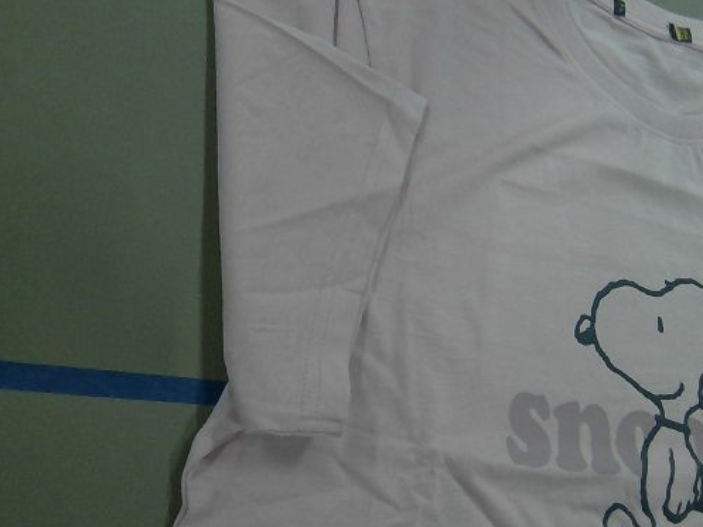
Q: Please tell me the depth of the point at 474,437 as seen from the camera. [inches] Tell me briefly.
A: Seen from the camera, the point at 474,437 lies at a depth of 12.1 in.
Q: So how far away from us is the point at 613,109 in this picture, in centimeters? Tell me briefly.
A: The distance between the lens and the point at 613,109 is 39.1 cm.
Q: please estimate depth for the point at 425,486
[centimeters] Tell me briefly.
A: In camera coordinates, the point at 425,486 has a depth of 29.3 cm.
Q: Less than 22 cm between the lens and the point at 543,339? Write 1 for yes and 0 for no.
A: 0
